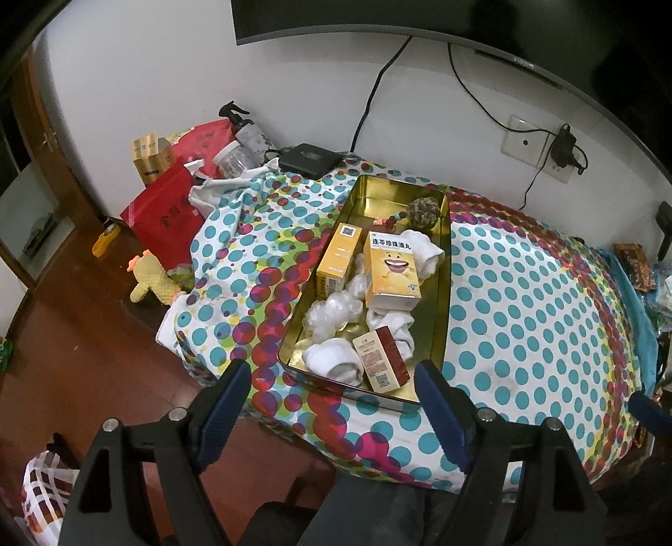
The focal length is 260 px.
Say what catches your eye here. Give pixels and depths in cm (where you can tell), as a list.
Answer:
- polka-dot cloth (504,336): 28.5 cm
- black box (308,157): 49.0 cm
- gold tin tray (441,294)
- worktop (524,303): 31.2 cm

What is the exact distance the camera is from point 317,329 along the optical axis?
0.256m

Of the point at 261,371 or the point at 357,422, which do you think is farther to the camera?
the point at 261,371

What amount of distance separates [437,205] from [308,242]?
0.207 m

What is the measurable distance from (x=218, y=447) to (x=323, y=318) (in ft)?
0.631

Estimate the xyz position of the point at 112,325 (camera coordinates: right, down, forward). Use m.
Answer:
(-1.159, 0.191, 0.988)

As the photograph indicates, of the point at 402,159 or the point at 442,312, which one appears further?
the point at 402,159

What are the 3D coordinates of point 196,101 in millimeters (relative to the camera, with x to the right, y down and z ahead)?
(-370, -517, 493)

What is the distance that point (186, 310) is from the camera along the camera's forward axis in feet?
1.045

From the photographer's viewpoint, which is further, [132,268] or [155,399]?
[155,399]

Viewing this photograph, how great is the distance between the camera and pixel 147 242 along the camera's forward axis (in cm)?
36.0

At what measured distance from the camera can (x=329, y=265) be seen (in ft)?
0.932

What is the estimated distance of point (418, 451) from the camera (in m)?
0.218

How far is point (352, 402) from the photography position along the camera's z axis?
252 mm

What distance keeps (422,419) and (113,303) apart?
156.1 cm

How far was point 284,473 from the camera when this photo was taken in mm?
669

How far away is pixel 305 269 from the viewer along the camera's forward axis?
0.354 m

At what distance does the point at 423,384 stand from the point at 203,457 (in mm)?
91
